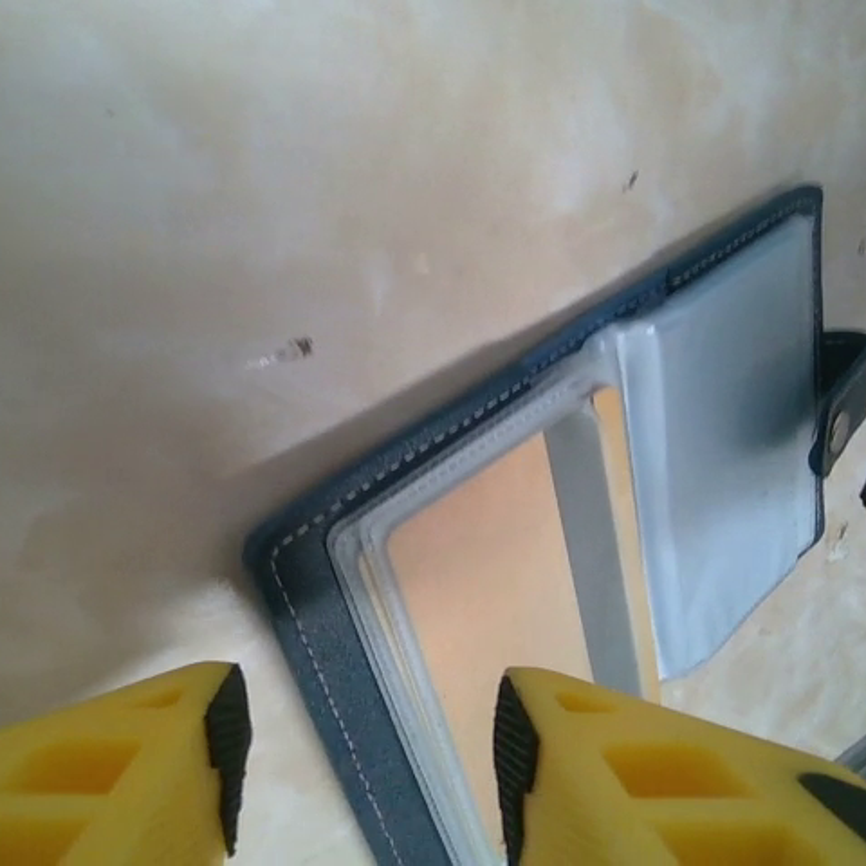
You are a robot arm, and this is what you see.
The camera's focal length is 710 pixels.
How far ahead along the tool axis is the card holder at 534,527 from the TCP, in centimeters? roughly 5.1 cm
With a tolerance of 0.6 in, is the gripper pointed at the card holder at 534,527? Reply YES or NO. NO
